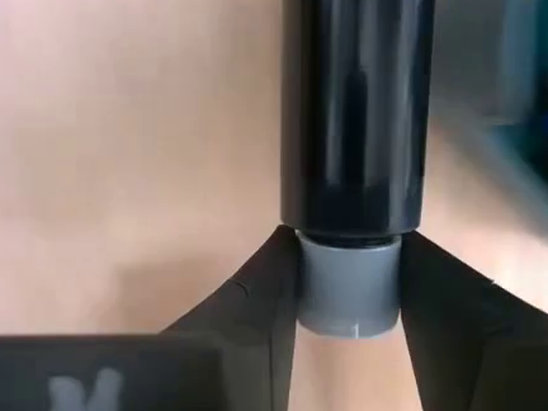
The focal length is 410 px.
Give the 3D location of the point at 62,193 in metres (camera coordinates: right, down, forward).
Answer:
(-0.070, -0.004, 0.145)

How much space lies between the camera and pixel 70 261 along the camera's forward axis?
152 mm

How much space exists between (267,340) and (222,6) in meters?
0.120

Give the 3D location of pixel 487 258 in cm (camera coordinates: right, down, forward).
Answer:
(11.7, 2.9, 21.4)

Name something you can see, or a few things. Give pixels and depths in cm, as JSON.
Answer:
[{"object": "grey cap", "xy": [349, 288], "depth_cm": 8.7}]

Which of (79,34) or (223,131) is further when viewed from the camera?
(223,131)

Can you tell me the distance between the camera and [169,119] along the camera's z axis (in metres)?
0.148

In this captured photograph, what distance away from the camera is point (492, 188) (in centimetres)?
20.1

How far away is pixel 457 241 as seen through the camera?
0.204 m

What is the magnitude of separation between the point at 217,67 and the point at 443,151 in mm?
108

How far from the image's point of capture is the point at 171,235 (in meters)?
0.160

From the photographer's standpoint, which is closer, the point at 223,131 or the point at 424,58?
the point at 424,58

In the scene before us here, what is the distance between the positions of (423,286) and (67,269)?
126 millimetres

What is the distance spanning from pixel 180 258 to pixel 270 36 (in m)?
0.090

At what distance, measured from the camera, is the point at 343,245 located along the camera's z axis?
8.7 centimetres

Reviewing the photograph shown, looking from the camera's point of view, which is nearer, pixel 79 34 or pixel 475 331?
pixel 475 331

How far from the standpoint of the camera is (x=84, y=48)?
0.135 meters

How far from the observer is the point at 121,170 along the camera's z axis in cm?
14.8
